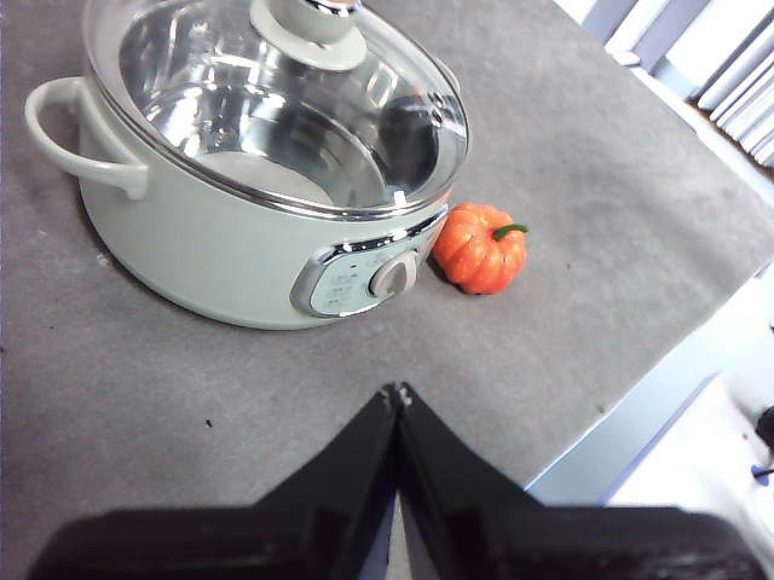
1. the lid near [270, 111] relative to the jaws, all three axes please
left: 101 mm, up: 52 mm, forward: 350 mm
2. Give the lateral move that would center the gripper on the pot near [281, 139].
left: 96 mm
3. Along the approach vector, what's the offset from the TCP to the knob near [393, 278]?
210 mm
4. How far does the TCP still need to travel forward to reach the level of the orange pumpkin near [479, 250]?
327 mm
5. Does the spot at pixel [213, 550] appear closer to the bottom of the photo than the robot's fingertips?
yes
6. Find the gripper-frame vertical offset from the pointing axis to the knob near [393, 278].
down: 42 mm
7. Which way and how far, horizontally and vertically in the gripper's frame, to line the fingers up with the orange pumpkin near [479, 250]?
right: 70 mm, down: 58 mm
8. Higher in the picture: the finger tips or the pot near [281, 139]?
the pot near [281, 139]
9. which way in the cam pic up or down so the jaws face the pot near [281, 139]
up
